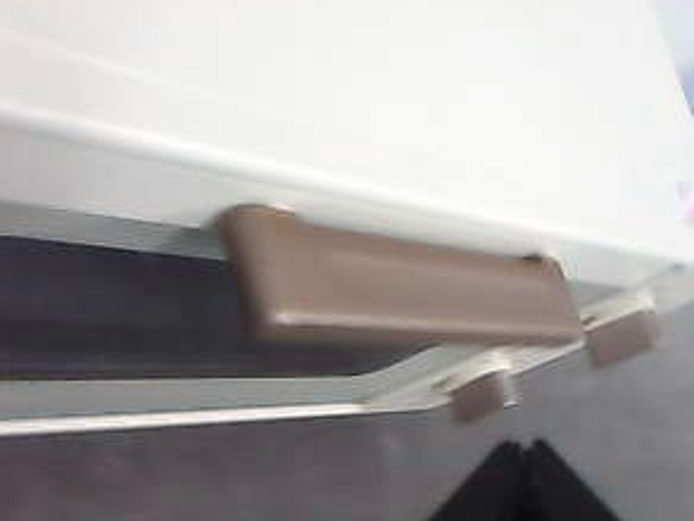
[request] Next, the distance between the surface at (516, 1) and the surface at (457, 215).
[reply] About 113 mm
[request] Next, the distance between the surface at (398, 29) and the surface at (305, 108).
[reply] About 58 mm
[request] Next, the distance between the surface at (692, 491) and the surface at (243, 267).
[reply] About 656 mm
[request] Find out if the surface at (559, 484) is farther than 300 mm from the camera
Answer yes or no.
[reply] No
[request] How far into the scene is the surface at (692, 491), counting from the camera?
[reply] About 796 mm
